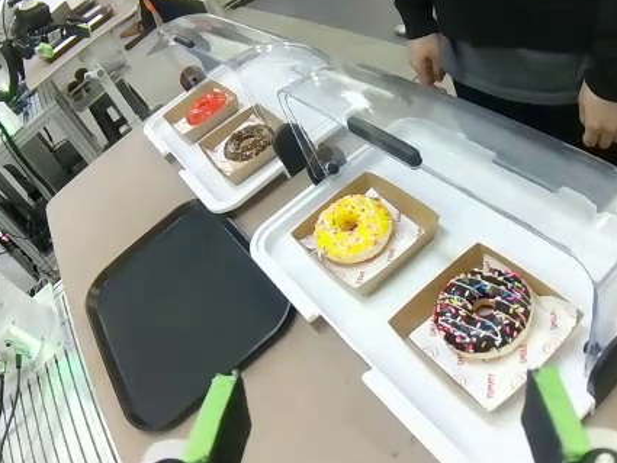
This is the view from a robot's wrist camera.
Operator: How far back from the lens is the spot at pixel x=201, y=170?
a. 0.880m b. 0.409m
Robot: a. 0.880m
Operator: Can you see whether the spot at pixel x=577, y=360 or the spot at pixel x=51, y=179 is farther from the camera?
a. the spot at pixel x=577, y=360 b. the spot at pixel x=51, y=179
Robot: b. the spot at pixel x=51, y=179
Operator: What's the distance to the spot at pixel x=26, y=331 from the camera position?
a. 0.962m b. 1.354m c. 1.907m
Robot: a. 0.962m
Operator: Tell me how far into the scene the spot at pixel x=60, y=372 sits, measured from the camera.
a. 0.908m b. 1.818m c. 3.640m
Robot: a. 0.908m
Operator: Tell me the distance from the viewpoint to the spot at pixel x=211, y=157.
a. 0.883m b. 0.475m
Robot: a. 0.883m
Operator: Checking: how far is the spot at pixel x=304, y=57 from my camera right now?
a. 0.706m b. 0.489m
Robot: a. 0.706m
